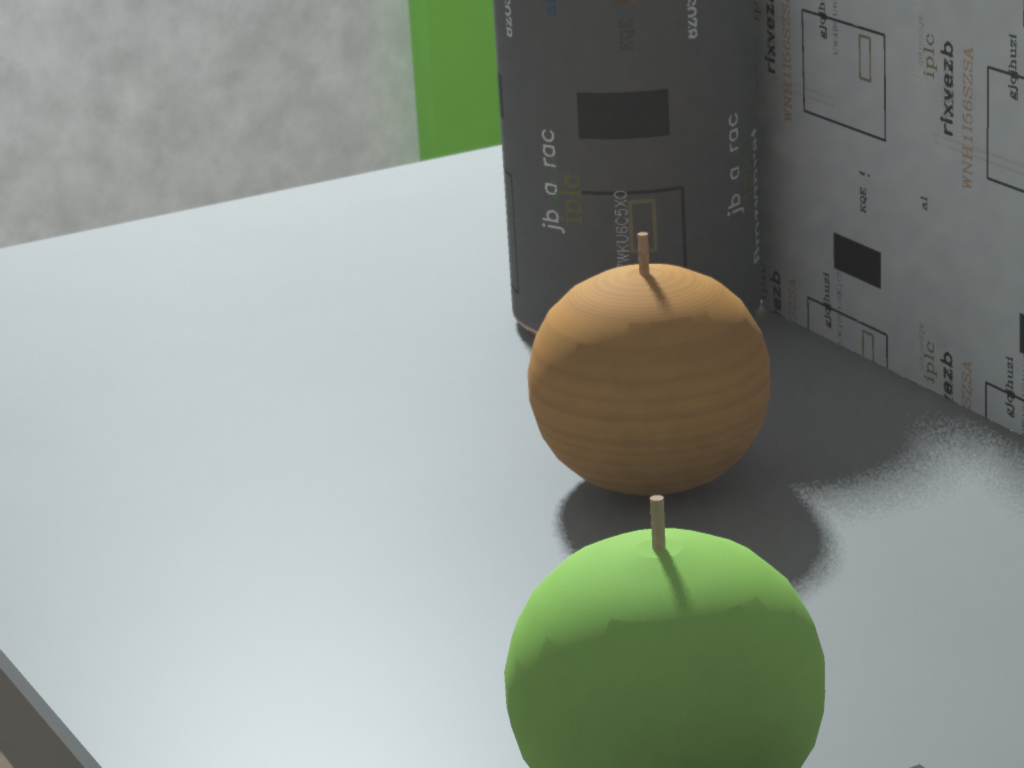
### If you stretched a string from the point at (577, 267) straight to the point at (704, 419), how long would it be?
The distance is about 4.9in.

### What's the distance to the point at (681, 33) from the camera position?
Around 27.5in.

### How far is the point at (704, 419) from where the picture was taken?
24.0in, roughly.

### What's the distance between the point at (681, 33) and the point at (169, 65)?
It's about 109.9in.

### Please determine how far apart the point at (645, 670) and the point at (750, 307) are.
About 11.8in apart.

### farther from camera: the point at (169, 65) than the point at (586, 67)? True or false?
True

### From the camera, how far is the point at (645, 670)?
18.0in.

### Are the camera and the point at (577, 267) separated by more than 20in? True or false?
True

